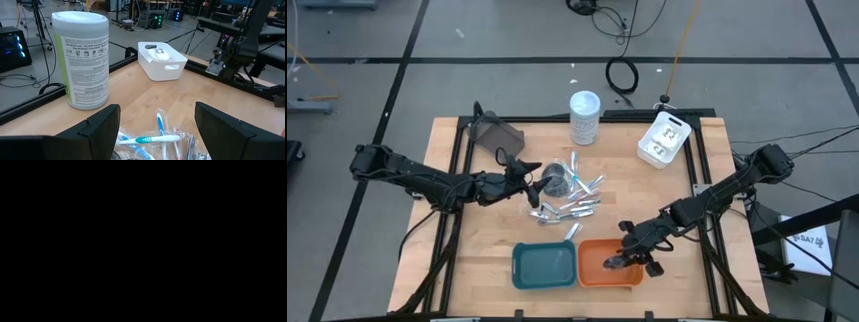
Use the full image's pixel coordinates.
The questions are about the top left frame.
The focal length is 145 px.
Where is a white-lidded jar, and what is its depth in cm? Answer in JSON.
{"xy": [85, 60], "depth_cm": 28.7}
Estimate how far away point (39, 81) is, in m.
1.794
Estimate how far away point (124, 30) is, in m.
4.132
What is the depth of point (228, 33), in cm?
98.8
